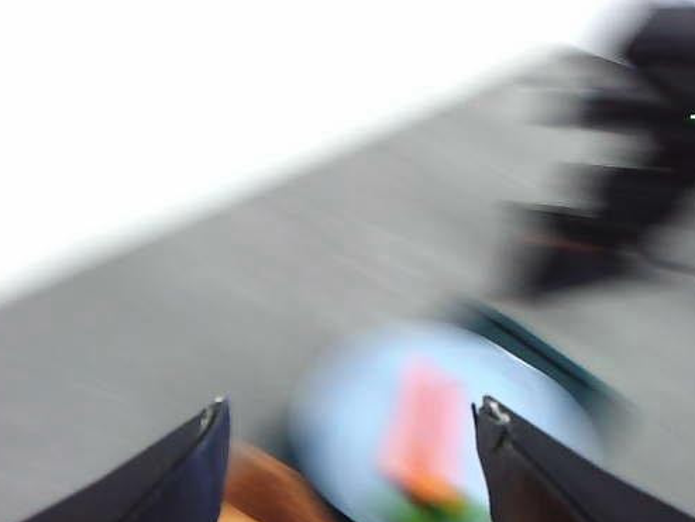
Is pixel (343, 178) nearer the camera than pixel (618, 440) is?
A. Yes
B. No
B

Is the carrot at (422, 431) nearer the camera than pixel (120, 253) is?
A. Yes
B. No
A

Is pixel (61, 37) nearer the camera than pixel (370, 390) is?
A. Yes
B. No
B

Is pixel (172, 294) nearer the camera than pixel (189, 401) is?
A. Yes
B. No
B

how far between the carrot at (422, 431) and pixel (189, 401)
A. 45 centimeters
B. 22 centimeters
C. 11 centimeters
B

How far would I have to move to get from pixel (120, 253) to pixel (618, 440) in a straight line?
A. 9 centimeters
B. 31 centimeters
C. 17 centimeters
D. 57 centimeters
D

